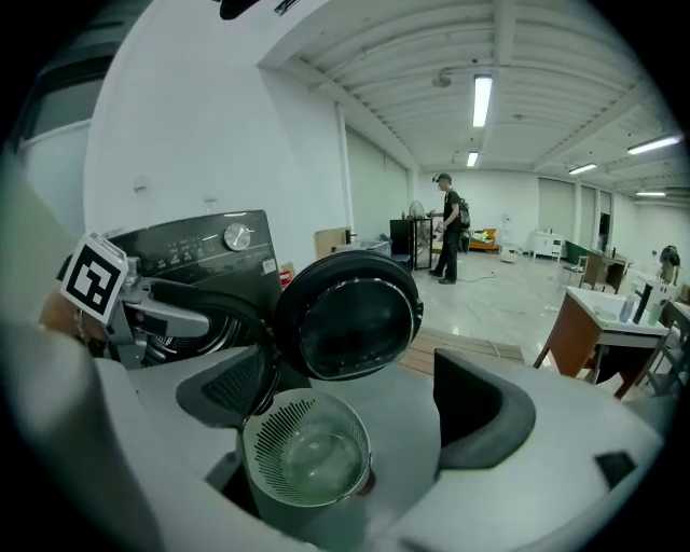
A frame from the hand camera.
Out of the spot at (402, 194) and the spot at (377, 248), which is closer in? spot at (377, 248)
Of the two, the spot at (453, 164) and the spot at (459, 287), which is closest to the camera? spot at (459, 287)
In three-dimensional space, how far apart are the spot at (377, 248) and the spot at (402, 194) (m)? 3.41
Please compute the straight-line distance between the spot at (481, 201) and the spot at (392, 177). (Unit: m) 2.98
